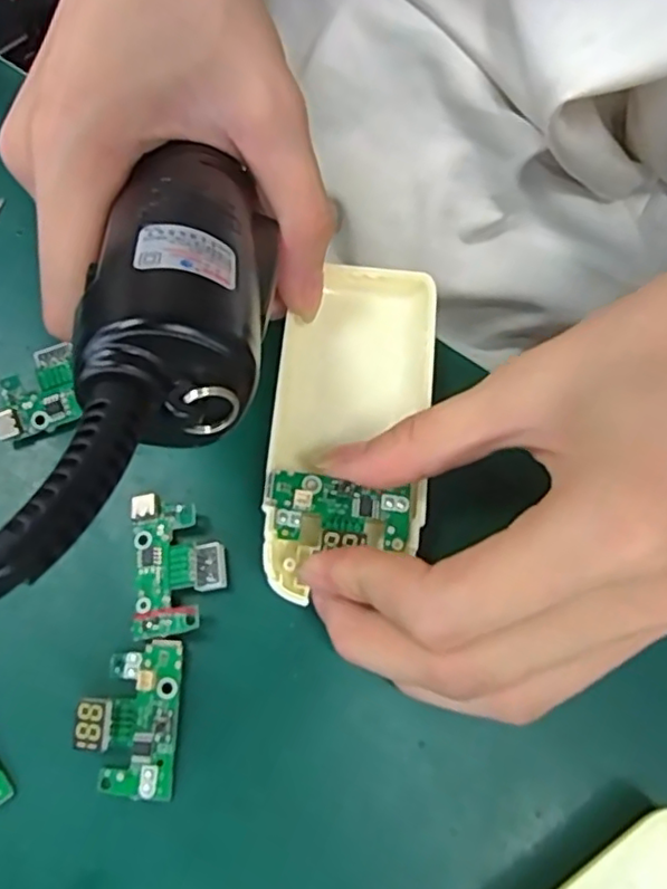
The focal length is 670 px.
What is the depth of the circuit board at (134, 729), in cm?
17.9
